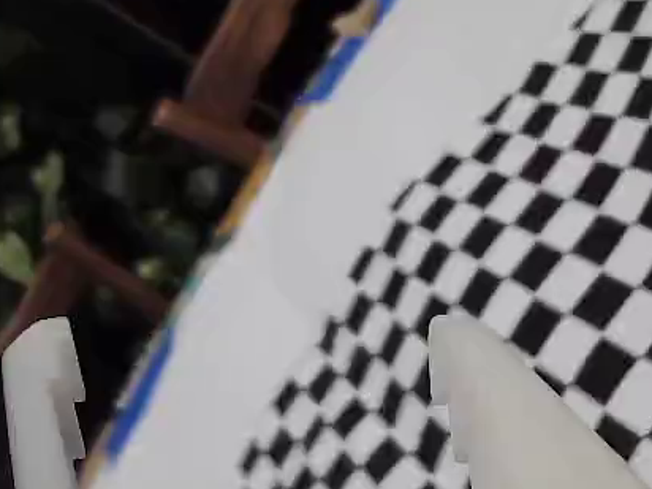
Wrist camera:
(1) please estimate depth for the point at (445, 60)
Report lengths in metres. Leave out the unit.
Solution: 0.469
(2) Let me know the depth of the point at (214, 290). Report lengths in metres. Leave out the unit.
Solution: 0.589
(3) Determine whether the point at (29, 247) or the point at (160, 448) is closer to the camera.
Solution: point at (160, 448)
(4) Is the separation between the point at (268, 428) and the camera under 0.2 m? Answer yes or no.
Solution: no
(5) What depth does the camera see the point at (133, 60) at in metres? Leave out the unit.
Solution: 1.062
